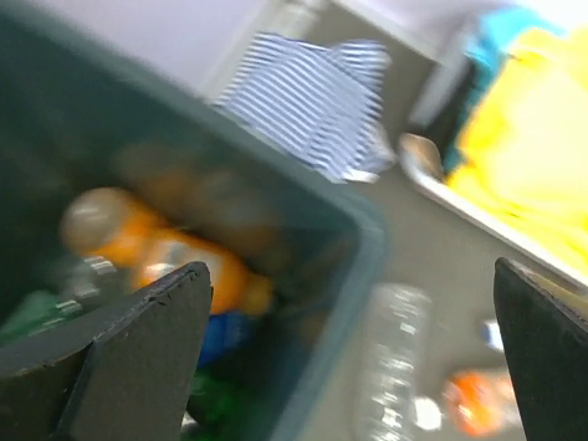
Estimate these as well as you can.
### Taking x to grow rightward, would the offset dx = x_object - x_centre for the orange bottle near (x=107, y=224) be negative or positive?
negative

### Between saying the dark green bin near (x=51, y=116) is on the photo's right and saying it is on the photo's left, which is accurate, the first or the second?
the second

